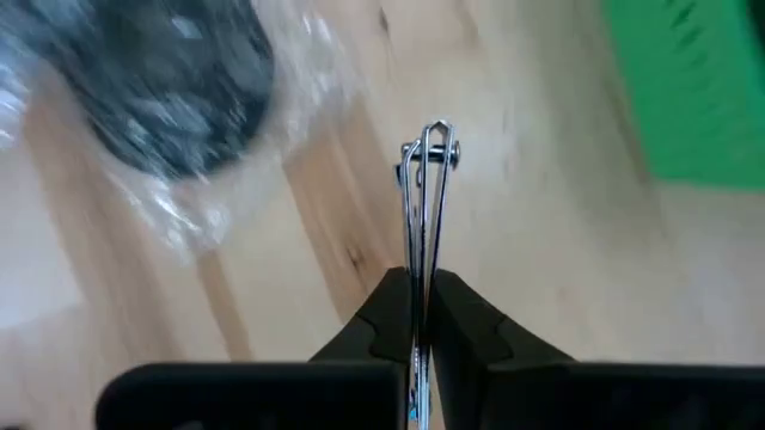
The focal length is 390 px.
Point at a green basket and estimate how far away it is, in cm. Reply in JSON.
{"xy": [686, 41], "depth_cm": 11.5}
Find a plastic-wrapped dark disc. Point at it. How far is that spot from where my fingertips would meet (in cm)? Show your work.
Where the fingertips would meet: pixel (420, 283), depth ≈ 10.9 cm
Plastic-wrapped dark disc: pixel (165, 65), depth ≈ 14.2 cm
Ahead = object depth - fingertip depth = 14.2 - 10.9 = 3.3 cm
Right of the fingertips ≈ -9.1 cm
Down from the fingertips ≈ -7.5 cm
Straight-line distance = √(ahead² + right² + down²) = √(3.3² + (-9.1)² + (-7.5)²) = 12.2 cm
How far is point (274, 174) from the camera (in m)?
0.145
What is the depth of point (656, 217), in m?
0.151
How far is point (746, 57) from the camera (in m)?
0.099
